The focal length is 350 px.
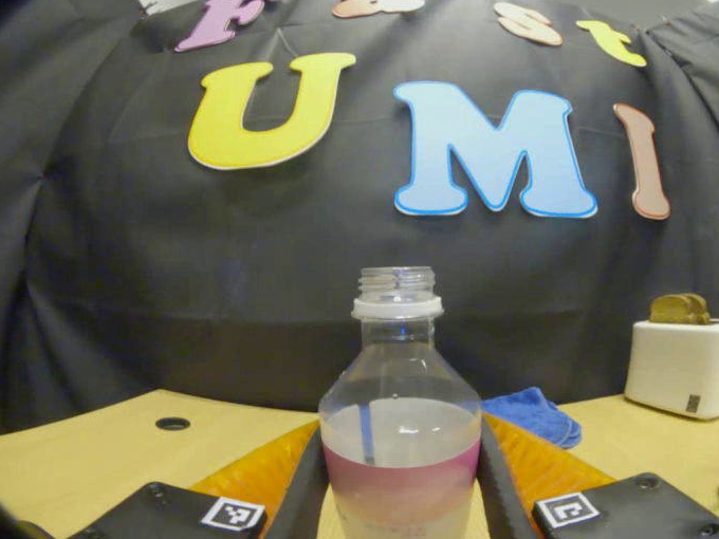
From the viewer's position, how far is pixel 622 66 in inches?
22.42

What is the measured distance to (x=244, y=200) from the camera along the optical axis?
1.869ft

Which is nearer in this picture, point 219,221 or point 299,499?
point 299,499

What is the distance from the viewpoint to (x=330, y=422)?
0.360 ft

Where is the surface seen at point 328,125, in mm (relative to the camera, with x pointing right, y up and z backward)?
(-64, 305, -579)

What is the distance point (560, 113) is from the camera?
0.547 meters

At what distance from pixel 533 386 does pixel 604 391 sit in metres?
0.174

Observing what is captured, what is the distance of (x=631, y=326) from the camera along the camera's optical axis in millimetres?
496

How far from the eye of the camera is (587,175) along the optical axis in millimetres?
530

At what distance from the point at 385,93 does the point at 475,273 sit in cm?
43.0

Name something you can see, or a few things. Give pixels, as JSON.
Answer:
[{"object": "uncapped water bottle", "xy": [401, 435]}]

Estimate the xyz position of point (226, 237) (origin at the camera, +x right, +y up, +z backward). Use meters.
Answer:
(-0.236, 0.064, -0.564)

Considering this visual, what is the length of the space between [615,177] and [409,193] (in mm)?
450

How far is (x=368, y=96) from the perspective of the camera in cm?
58.4

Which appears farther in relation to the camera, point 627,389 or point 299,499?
point 627,389

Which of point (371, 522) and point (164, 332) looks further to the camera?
point (164, 332)

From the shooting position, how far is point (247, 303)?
0.551 meters

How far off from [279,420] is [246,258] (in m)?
0.316
